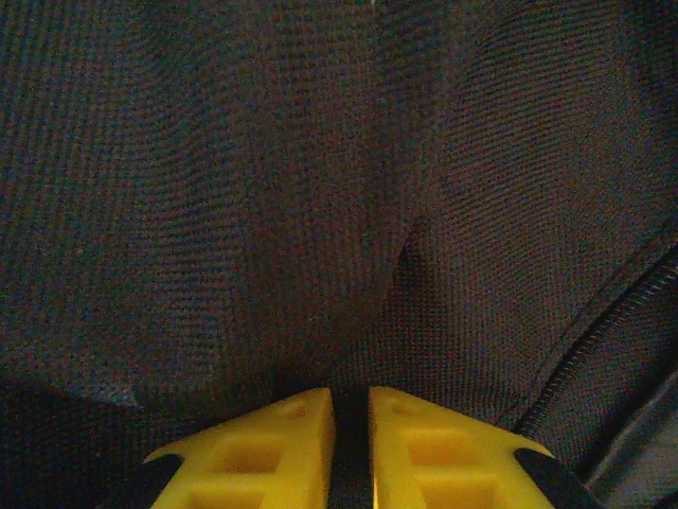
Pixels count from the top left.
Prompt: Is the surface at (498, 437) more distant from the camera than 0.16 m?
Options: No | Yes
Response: No

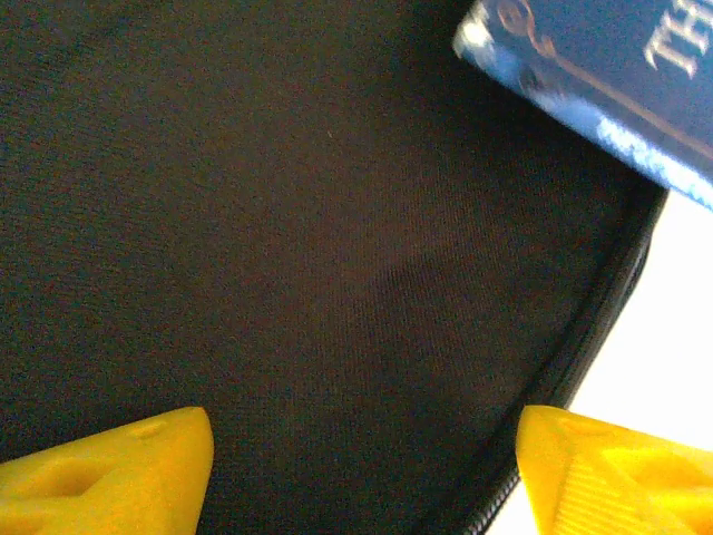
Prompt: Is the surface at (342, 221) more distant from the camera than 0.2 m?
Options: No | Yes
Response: No

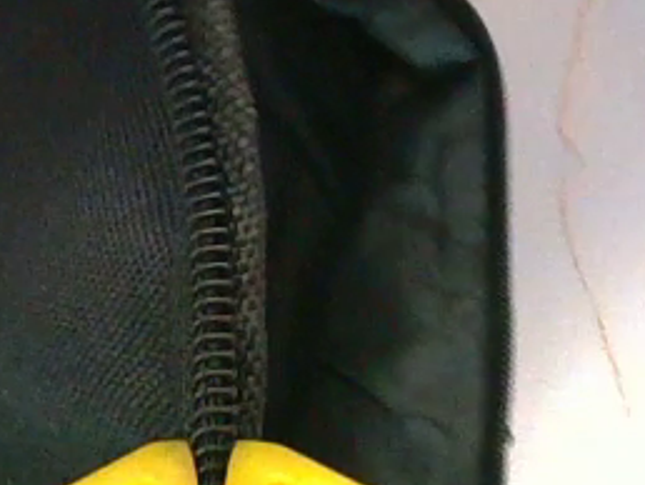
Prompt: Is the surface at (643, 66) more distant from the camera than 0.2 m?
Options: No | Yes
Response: Yes

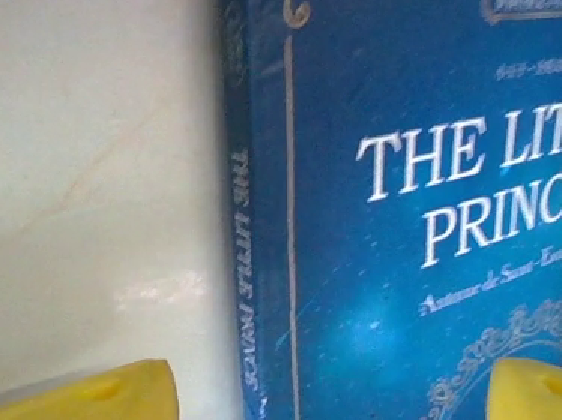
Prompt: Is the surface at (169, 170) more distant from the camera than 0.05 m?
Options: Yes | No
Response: Yes

